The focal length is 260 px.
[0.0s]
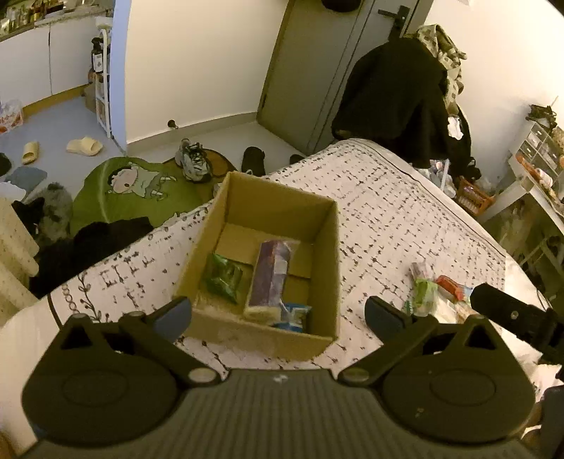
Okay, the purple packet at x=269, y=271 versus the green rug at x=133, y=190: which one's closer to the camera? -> the purple packet
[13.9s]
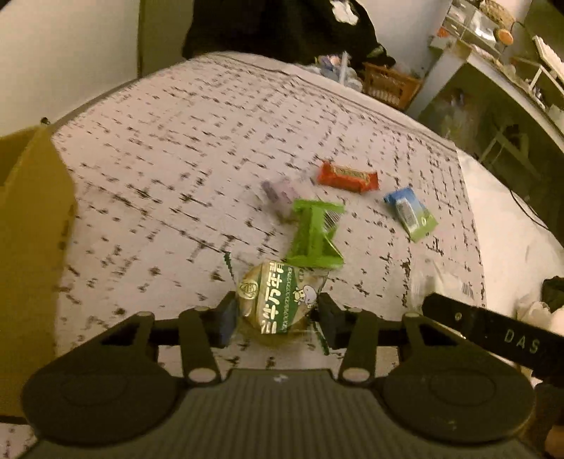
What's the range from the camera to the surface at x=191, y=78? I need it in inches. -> 14.6 inches
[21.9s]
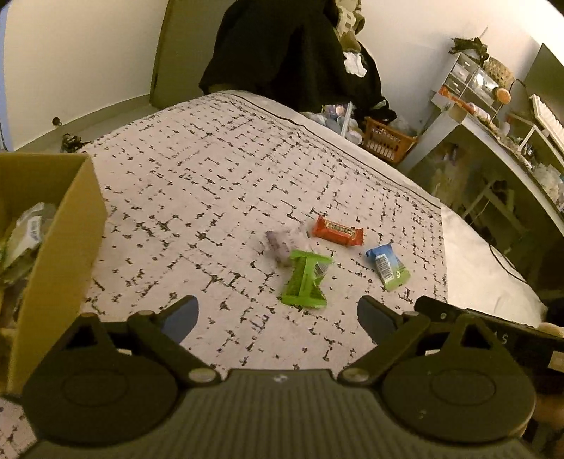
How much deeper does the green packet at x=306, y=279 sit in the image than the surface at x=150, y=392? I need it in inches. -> 8.0 inches
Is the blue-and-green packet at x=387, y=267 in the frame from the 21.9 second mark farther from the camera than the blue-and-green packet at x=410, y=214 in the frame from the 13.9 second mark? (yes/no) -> yes
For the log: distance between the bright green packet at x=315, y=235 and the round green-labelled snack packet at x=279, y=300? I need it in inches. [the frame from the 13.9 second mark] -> 3.2 inches
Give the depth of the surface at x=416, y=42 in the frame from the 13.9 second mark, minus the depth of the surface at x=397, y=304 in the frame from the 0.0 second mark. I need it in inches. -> 10.3 inches
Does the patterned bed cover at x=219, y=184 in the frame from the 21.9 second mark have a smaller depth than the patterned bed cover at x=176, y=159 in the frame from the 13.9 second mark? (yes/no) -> no
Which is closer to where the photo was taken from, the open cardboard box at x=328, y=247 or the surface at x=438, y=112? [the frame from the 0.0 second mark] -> the open cardboard box at x=328, y=247
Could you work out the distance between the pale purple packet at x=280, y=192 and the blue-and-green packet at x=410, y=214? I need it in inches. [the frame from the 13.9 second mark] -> 5.5 inches
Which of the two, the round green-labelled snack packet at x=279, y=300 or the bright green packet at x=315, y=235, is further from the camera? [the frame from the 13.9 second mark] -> the bright green packet
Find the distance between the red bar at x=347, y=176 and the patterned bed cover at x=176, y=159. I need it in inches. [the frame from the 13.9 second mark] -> 7.2 inches
